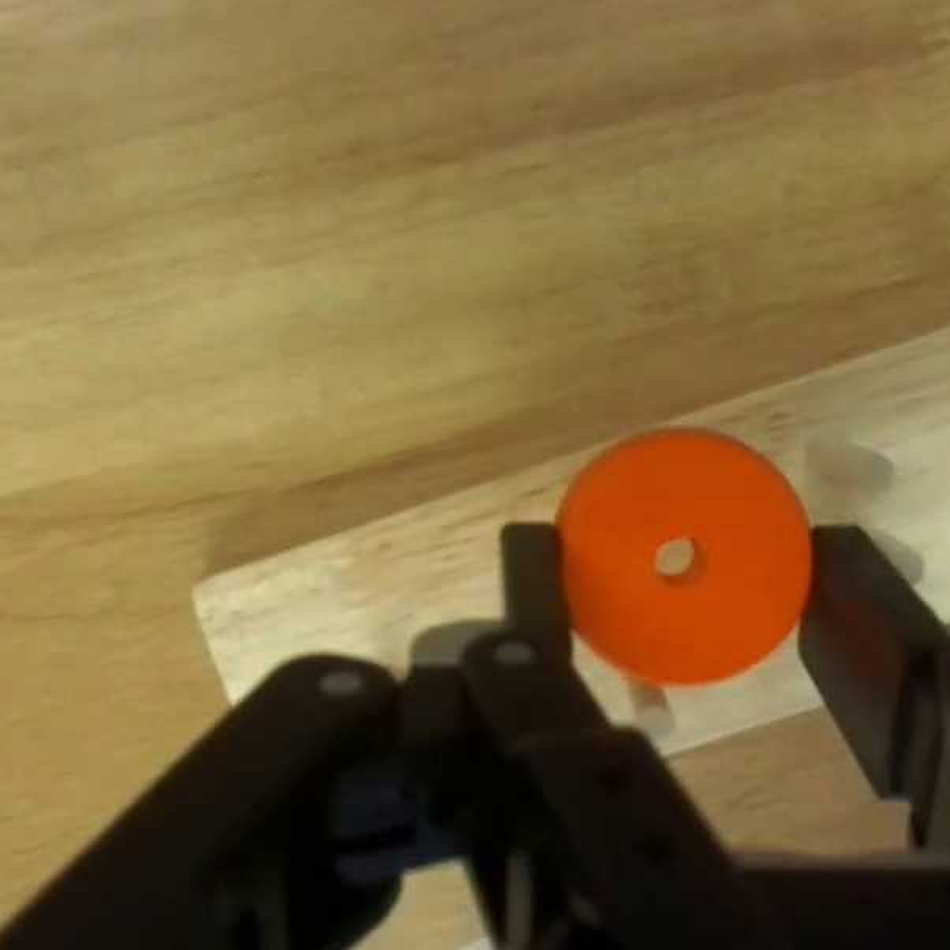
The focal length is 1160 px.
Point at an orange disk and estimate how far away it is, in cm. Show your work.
Location: (728, 581)
Opposite edges: (605, 450), (758, 664)
Size in pixels = sqrt((758 - 605)^2 + (664 - 450)^2) = 263 px
Real size: about 3.6 cm
Distance from the camera = focal length * real size / size in pixels = 1160 * 3.6 / 263 = 15.9 cm
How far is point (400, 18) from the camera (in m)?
0.194
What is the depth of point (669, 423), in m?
0.201
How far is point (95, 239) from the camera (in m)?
0.200
